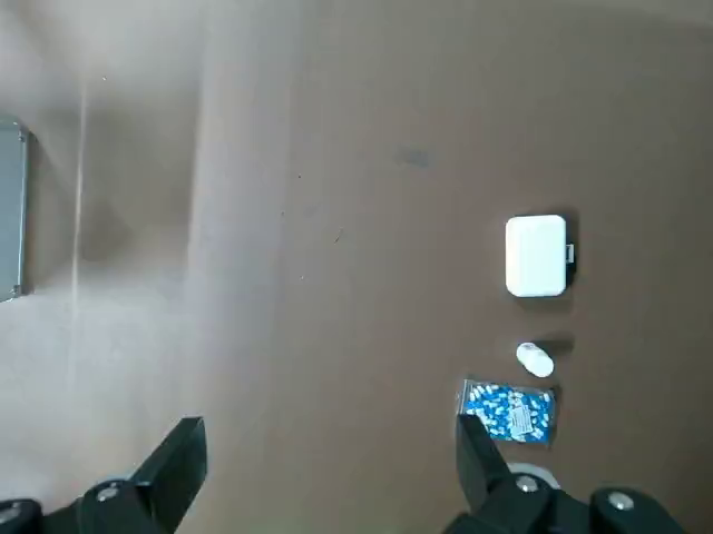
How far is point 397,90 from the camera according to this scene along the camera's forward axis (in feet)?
1.90

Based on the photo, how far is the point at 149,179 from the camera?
0.60 m

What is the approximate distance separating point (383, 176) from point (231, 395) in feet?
1.28

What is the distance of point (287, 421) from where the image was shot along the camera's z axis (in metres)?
0.65

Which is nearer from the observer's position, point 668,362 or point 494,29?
point 494,29

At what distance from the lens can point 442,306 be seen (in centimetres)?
61.7

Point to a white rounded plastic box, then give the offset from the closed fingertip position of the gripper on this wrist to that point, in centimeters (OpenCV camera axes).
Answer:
(535, 256), offset (24.4, -7.1, 41.6)

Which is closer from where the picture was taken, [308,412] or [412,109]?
[412,109]

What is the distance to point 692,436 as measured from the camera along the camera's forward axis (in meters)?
0.63

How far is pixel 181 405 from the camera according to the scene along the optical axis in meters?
0.65

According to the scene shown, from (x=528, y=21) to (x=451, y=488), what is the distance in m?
0.67

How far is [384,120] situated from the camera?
0.59 m

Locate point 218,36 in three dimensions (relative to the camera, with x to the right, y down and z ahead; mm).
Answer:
(-187, -314, 577)

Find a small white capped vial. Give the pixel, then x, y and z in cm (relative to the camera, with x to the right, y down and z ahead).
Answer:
(535, 358), at (23.8, 12.1, 57.7)

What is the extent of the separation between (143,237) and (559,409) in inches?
25.83

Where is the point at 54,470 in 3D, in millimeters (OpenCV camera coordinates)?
(-471, 313, 664)

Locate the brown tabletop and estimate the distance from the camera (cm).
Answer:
[335,335], 62.6 cm

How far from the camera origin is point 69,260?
2.042 feet

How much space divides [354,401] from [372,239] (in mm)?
240
